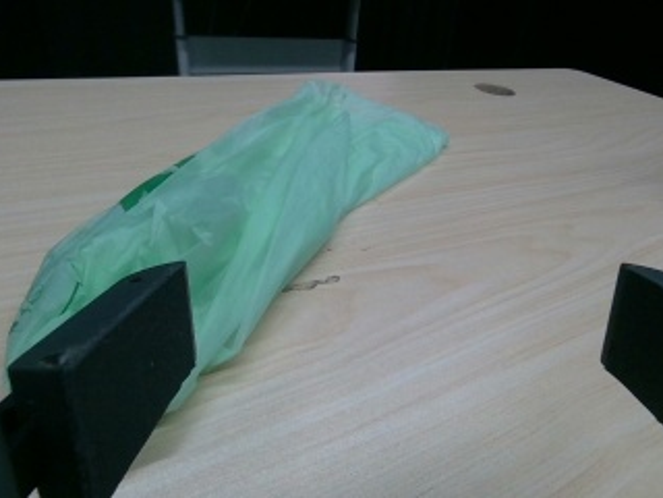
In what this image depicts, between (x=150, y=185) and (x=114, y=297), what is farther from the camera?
(x=150, y=185)

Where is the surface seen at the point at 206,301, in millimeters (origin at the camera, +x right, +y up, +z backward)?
(-49, -21, -179)

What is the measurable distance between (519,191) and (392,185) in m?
0.09

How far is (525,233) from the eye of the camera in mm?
263

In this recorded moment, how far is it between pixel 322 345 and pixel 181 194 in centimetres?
8.9

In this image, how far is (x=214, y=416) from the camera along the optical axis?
15.2 cm

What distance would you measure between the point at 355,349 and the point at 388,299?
3.5 cm

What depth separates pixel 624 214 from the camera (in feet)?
0.96

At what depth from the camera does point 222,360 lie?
16.6 centimetres

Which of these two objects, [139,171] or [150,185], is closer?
[150,185]

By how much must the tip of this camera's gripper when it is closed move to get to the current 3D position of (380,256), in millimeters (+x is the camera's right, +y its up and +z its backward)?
(9, 4, -120)

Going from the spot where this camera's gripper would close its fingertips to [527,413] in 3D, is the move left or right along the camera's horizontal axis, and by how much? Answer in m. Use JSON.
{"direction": "right", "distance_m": 0.055}

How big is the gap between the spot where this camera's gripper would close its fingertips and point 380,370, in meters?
0.07

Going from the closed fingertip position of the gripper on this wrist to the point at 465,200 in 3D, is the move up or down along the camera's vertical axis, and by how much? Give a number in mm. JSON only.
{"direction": "up", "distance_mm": 40}

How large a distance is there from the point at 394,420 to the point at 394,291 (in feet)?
0.23

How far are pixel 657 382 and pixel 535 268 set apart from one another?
0.534 feet

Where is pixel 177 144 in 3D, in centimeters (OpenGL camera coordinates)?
(-10.8, 7.4, -32.3)

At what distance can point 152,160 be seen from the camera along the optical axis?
0.985 ft

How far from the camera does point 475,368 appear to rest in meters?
0.18

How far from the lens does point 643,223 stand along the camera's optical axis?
28.5cm

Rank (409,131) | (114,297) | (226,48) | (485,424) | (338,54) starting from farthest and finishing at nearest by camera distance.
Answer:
1. (338,54)
2. (226,48)
3. (409,131)
4. (485,424)
5. (114,297)

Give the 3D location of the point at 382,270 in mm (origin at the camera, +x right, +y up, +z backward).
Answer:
(26, -11, -223)

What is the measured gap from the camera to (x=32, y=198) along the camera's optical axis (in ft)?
0.83

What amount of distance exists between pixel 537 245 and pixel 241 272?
0.17 meters

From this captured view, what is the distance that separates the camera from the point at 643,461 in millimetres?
147

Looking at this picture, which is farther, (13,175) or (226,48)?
(226,48)

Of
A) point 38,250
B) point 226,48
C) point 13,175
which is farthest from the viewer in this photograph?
point 226,48
